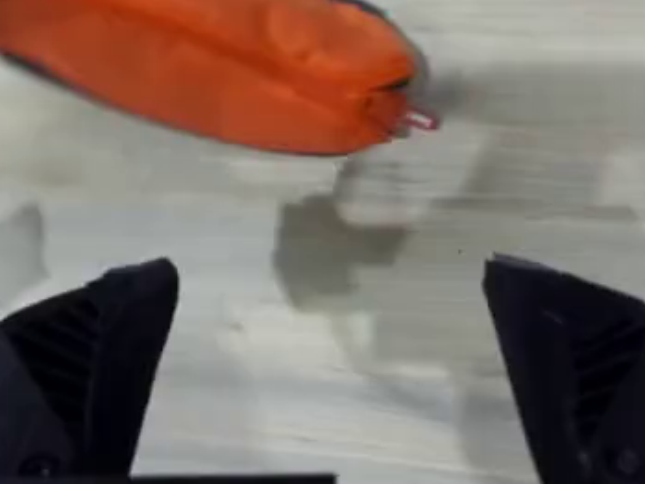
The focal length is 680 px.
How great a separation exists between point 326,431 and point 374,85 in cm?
20.0

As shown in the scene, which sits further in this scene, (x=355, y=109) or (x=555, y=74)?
(x=555, y=74)

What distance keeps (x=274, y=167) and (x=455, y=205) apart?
0.099 m

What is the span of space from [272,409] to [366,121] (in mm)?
182

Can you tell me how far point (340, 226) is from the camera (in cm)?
36.7

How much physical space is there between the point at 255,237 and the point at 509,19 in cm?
17.5

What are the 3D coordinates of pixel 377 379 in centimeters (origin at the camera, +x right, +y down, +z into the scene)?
(3.1, 7.6, 37.5)

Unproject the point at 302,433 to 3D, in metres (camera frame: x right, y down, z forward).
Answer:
(-0.011, 0.109, 0.386)

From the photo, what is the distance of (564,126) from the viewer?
0.342 m

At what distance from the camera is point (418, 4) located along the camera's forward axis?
0.344 m

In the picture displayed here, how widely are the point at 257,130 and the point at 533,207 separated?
14.9 cm

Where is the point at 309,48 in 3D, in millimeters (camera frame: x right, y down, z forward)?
(-5, -81, 280)

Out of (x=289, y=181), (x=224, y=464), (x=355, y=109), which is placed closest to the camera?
(x=355, y=109)

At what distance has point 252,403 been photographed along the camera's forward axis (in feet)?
1.273

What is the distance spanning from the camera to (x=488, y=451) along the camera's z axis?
1.217ft

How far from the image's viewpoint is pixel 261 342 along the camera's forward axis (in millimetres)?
382

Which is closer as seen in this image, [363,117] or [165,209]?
[363,117]

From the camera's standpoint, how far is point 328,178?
1.195 feet

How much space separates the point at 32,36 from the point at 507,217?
25.0cm

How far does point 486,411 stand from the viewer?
0.368 meters

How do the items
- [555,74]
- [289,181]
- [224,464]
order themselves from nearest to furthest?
[555,74], [289,181], [224,464]

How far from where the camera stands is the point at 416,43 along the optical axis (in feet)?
1.139

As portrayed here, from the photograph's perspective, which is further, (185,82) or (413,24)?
(413,24)
